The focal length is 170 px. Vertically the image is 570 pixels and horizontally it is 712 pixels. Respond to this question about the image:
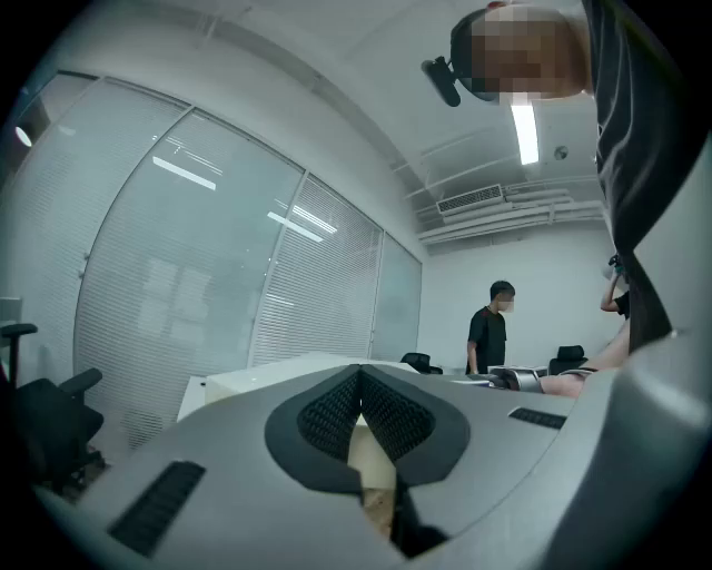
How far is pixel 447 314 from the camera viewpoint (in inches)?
83.73

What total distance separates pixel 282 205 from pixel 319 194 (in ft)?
1.214

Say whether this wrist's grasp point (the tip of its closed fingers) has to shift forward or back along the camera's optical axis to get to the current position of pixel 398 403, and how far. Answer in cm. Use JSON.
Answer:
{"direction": "back", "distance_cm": 3.7}

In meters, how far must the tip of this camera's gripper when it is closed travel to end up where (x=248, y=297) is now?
1.006

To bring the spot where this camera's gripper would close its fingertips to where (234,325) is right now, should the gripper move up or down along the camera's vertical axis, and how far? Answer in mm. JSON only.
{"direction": "down", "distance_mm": 179}

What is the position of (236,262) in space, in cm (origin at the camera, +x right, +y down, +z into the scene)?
(-69.9, -12.8, 84.3)

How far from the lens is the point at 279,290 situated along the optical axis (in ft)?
3.348

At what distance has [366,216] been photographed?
165.4 cm

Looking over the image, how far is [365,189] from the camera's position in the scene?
1.659 metres

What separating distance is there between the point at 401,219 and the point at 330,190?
111.6cm

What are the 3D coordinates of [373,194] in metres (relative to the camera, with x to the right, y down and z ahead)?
(0.176, -1.015, 1.749)

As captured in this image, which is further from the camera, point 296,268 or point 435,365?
point 435,365

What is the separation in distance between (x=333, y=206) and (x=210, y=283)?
3.585 feet

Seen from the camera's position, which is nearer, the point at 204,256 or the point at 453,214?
the point at 204,256

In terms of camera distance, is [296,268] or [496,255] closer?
[296,268]

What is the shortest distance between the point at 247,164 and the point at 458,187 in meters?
2.720

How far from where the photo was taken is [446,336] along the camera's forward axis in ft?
6.683

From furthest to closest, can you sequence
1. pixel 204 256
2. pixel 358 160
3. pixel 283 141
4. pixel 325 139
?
1. pixel 358 160
2. pixel 325 139
3. pixel 283 141
4. pixel 204 256

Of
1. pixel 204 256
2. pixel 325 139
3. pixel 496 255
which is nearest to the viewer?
pixel 204 256

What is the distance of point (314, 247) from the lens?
48.13 inches

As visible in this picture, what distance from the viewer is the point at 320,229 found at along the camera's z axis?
1.273 meters

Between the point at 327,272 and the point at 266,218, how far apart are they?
0.583m

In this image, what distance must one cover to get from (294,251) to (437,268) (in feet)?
6.938

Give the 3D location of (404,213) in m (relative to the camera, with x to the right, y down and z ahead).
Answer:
(0.655, -0.999, 2.201)

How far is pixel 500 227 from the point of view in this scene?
5.681ft

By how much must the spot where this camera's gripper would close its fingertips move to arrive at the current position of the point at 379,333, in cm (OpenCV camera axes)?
(21.8, 44.4, 154.3)

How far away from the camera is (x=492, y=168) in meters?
1.650
